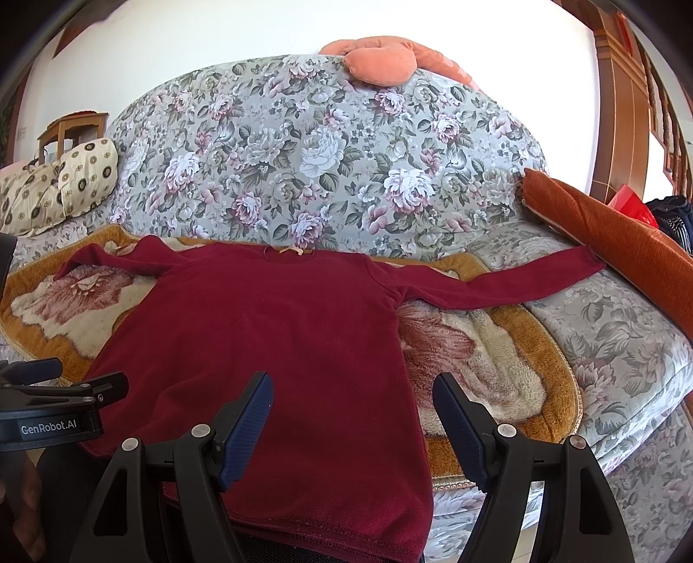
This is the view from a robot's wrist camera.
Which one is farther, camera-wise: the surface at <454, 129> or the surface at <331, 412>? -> the surface at <454, 129>
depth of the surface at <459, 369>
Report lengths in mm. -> about 266 millimetres
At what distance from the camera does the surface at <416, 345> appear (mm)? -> about 296 millimetres
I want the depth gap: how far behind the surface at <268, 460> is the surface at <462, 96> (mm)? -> about 339 millimetres
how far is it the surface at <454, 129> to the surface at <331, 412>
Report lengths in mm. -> about 688 millimetres
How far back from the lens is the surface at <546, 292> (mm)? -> about 329 millimetres
